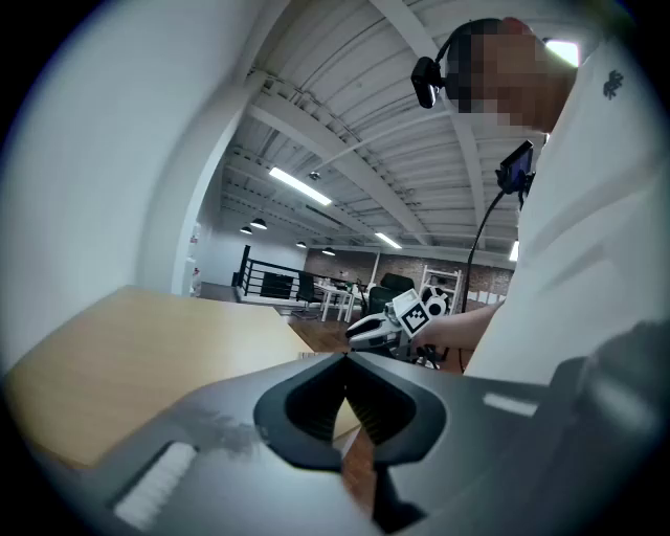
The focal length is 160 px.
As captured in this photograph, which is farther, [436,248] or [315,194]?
[436,248]

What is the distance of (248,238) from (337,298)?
3.25m

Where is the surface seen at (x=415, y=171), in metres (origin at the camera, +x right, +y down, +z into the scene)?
(1.198, -1.582, 2.118)

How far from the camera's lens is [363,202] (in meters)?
3.53

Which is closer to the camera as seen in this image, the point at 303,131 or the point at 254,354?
the point at 254,354

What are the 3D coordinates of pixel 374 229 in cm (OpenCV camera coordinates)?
(107.3, -126.5, 467.9)

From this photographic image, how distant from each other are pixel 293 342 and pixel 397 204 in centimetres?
290.5

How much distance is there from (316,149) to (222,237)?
3.80m

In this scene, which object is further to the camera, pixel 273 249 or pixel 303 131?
pixel 273 249

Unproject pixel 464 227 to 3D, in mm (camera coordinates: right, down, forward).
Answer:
(2949, -1028, 3099)

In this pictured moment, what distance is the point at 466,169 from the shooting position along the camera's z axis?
5.403 feet

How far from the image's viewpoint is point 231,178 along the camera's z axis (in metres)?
3.37

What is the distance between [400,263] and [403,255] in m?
0.24

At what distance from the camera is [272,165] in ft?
8.85

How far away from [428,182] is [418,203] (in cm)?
68.8

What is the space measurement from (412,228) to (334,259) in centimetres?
244.3

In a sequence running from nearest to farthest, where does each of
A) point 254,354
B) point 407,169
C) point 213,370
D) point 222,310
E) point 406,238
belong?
point 213,370 < point 254,354 < point 222,310 < point 407,169 < point 406,238

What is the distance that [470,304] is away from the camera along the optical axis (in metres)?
3.14

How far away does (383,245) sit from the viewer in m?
4.57

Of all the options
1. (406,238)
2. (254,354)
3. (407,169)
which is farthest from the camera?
(406,238)

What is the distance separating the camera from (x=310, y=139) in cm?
154.9

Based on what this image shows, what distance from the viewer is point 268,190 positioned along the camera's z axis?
3824mm

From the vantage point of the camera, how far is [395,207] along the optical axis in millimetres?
2713
